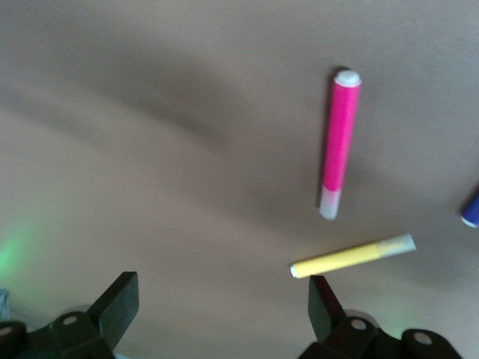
(1) Is the gripper to the right or left of the yellow marker at [398, 244] in the image?
(A) right (B) left
Solution: B
(2) Using the pink marker at [346, 87] as the anchor, which vertical direction in the image is the yellow marker at [398, 244]? Select up or down.
(A) up (B) down
Solution: B
(3) With the pink marker at [346, 87] as the destination, does the yellow marker at [398, 244] travel closer to the camera or farther from the camera?
(A) closer (B) farther
Solution: A
(4) Is the pink marker at [346, 87] currently positioned left of the claw?
(A) Yes (B) No
Solution: B
